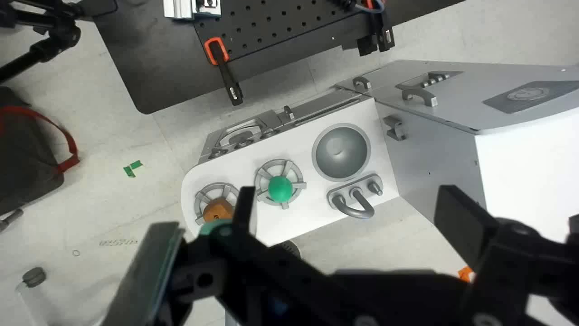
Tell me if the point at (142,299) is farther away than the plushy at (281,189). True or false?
false
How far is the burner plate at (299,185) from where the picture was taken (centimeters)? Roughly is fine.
89 centimeters
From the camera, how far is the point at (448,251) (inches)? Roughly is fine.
62 inches
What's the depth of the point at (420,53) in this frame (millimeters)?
1279 millimeters
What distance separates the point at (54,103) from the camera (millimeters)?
1160 millimeters
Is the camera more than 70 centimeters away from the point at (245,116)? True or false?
true
